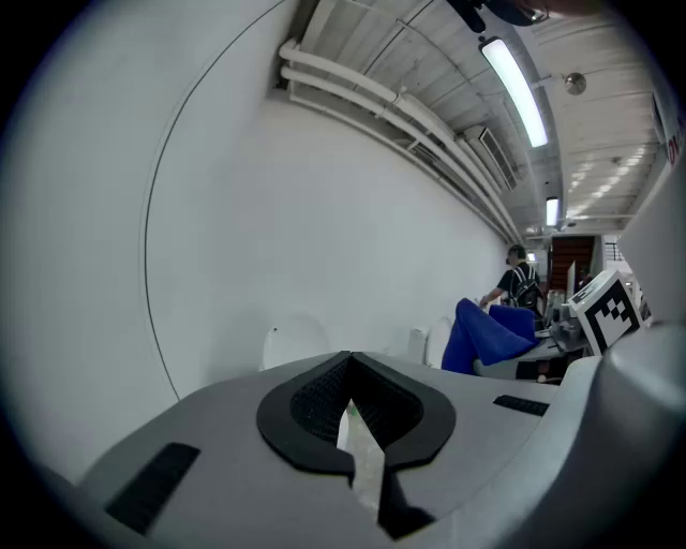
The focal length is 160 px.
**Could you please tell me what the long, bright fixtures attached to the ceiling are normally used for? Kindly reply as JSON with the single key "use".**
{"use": "lighting the room"}

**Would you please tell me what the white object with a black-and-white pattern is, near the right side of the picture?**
It is a white box-like block with a square black-and-white fiducial marker on it.

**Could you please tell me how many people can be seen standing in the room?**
One person.

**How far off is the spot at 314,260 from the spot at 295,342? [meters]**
About 0.62 m.

